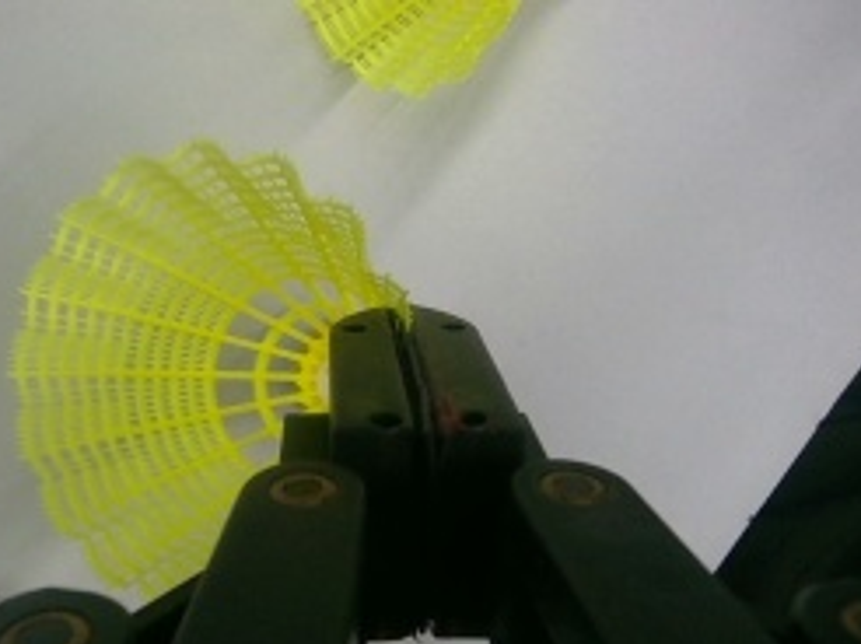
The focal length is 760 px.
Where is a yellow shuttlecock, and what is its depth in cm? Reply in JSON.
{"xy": [201, 274], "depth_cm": 14.9}
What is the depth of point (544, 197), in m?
0.18
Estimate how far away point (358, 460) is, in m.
0.09
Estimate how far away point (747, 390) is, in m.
0.22
